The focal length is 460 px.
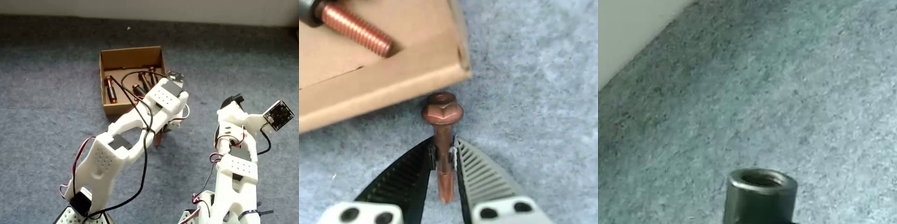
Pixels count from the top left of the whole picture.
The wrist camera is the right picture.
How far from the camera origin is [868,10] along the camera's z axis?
28.5 centimetres

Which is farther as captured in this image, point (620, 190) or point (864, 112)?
point (620, 190)

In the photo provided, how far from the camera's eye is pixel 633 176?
1.050 feet

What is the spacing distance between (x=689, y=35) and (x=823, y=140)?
177mm

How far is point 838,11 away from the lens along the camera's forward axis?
29.9 centimetres

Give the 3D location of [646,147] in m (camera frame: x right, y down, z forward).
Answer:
(-0.072, 0.026, 0.331)

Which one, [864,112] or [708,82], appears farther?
[708,82]

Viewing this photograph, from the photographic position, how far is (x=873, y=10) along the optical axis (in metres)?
0.282

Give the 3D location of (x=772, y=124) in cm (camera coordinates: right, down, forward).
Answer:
(1.5, 0.7, 27.5)

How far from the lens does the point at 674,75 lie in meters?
0.362

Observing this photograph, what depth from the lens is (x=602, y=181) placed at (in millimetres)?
337

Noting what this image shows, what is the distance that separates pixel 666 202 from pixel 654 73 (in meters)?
0.129

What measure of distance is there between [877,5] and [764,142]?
0.357 ft

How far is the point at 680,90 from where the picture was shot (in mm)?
346

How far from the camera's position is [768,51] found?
0.315m

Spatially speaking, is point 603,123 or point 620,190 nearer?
point 620,190

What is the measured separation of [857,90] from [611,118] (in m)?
0.211
